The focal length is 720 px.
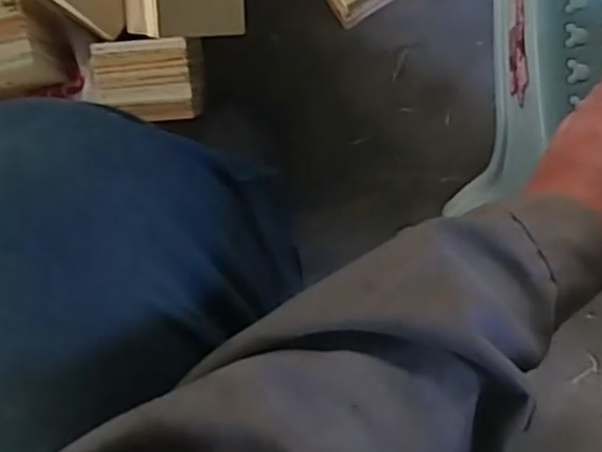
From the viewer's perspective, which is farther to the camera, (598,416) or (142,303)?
(598,416)

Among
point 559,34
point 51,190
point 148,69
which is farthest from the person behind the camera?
point 148,69

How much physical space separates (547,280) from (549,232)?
0.024 meters

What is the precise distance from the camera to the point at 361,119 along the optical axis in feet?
2.641

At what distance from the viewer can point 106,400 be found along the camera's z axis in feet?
0.917

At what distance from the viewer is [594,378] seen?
0.755 metres

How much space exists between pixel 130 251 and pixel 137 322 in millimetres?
29

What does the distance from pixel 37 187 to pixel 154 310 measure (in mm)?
68

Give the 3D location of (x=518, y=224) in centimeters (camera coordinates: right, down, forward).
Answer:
(10.9, -0.1, 35.5)

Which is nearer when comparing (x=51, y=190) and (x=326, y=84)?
(x=51, y=190)

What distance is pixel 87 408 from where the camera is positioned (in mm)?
274

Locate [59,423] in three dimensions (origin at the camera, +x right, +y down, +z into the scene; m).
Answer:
(-0.088, 0.072, 0.269)

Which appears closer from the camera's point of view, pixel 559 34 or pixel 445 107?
pixel 559 34

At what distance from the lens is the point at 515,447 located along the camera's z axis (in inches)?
29.37

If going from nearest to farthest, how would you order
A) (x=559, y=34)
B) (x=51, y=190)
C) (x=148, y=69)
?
(x=51, y=190) < (x=559, y=34) < (x=148, y=69)

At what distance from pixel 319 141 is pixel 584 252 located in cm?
47.3

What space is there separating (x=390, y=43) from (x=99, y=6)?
0.313 meters

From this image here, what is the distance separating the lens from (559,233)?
13.93 inches

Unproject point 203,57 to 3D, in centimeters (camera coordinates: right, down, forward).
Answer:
(-10.6, -18.6, 79.2)

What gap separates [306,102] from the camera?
80.5 centimetres

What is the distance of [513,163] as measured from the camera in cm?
53.7

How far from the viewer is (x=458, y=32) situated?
2.539 ft

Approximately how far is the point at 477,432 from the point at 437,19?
562mm
